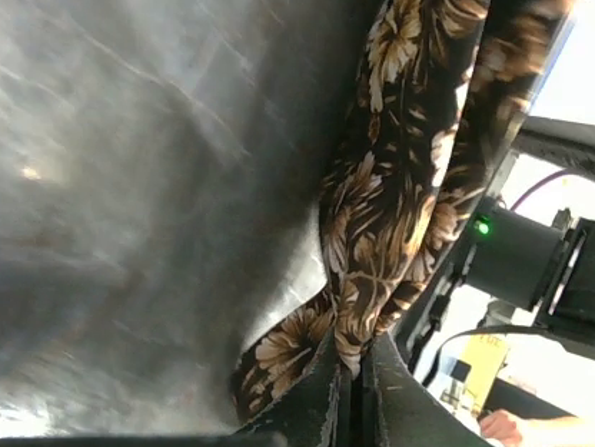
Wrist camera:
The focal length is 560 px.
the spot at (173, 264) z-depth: 11.8 cm
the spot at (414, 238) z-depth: 10.1 cm
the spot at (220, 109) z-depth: 11.2 cm
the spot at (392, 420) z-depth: 8.0 cm
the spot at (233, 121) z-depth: 11.7 cm
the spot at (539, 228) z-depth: 36.8 cm
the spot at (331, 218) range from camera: 14.0 cm
